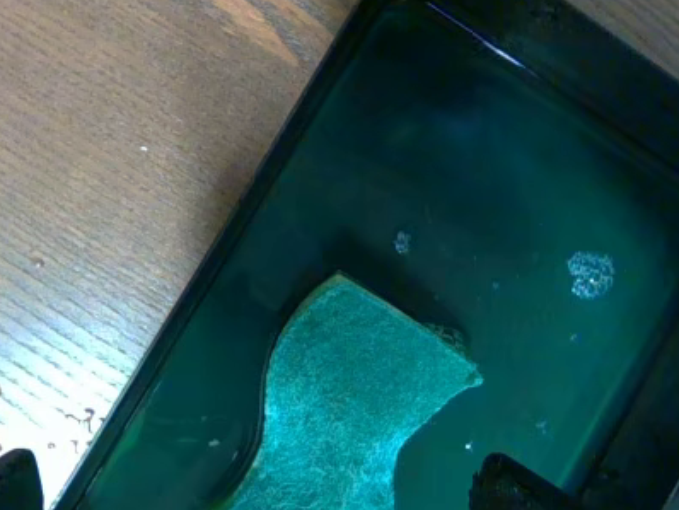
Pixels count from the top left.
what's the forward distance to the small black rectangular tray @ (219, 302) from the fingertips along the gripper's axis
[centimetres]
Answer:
12.4 centimetres
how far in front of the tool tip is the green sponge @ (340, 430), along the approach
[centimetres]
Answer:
8.5 centimetres
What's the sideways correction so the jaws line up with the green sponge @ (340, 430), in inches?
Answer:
Right by 1.2 inches
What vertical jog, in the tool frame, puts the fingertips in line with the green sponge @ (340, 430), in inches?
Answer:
Down by 2.5 inches
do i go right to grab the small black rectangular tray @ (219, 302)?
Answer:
No
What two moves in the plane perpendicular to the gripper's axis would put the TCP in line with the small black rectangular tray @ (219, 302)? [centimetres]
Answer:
Left by 1.5 centimetres, down by 3.1 centimetres
